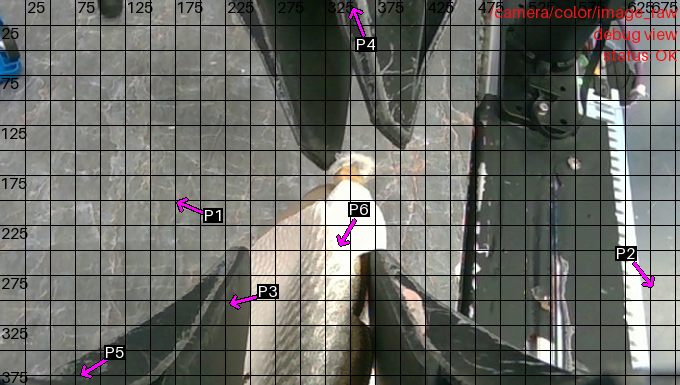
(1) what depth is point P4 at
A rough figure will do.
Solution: Around 15 cm.
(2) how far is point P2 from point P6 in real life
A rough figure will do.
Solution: Around 36 cm.
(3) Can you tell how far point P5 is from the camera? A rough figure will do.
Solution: Around 7 cm.
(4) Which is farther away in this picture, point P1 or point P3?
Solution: Point P1.
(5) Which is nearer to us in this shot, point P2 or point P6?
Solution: Point P6.
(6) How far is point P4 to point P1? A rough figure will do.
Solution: Around 25 cm.
